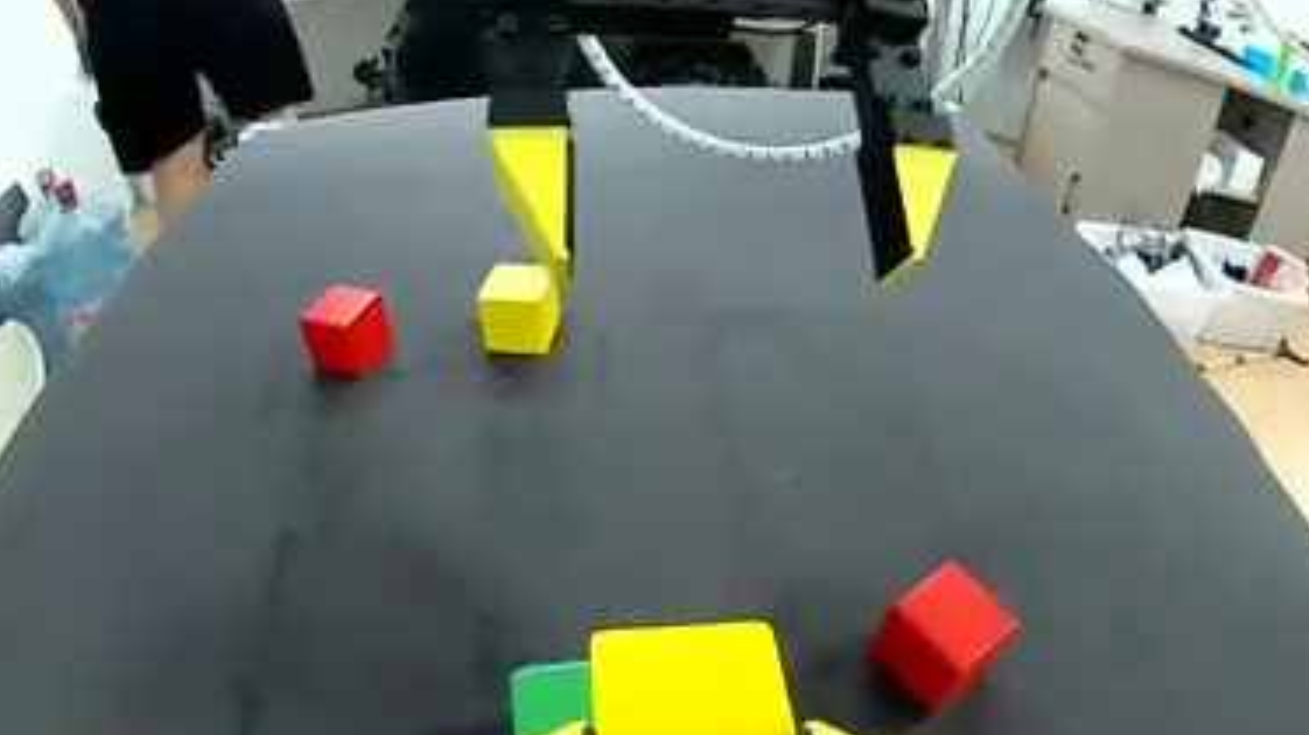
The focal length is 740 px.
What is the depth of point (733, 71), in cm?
232.4
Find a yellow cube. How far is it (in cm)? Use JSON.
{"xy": [516, 306], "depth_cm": 31.7}
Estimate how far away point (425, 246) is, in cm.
40.7
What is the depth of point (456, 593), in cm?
24.4
